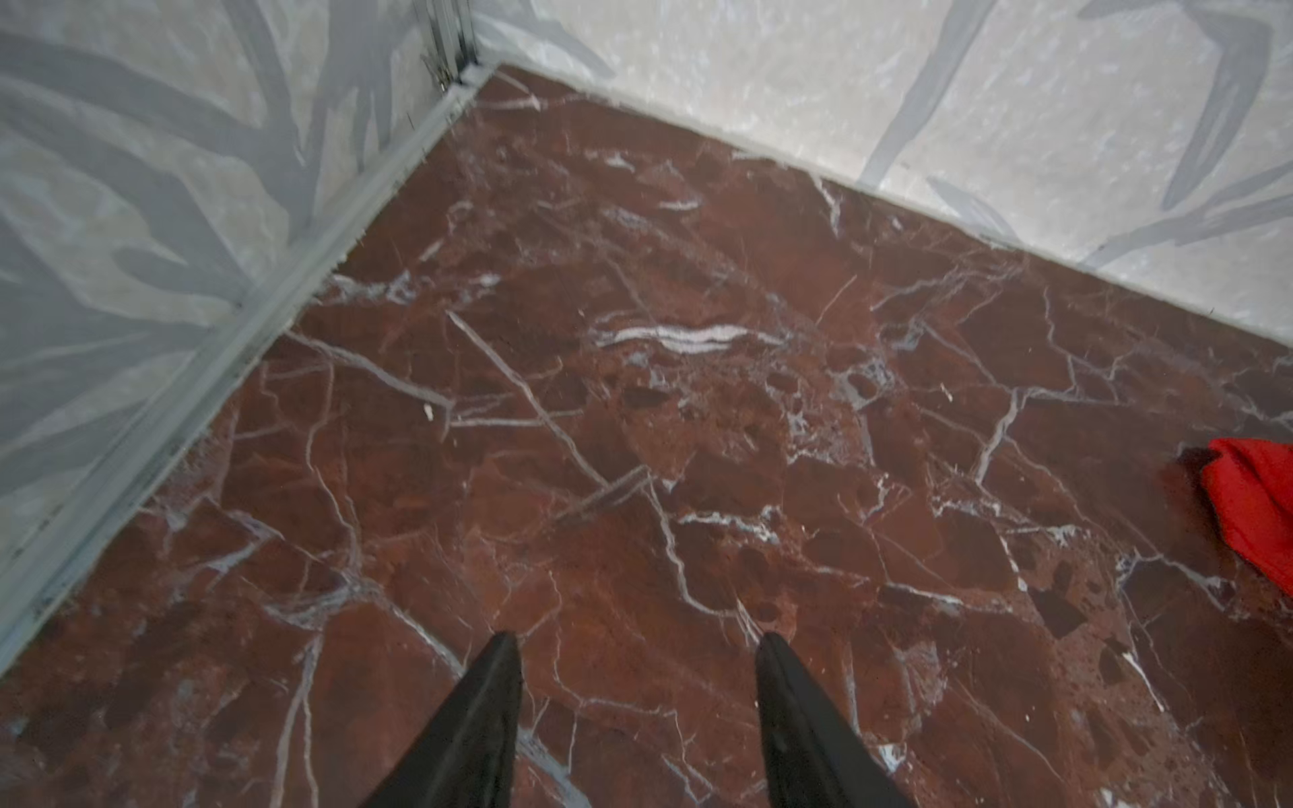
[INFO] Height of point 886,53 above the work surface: 0.07 m
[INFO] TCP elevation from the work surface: 0.14 m
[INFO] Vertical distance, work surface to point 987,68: 0.08 m
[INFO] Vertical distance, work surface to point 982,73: 0.08 m
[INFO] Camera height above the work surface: 0.24 m
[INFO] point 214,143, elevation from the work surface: 0.03 m
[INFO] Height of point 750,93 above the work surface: 0.02 m
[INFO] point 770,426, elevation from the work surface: 0.00 m
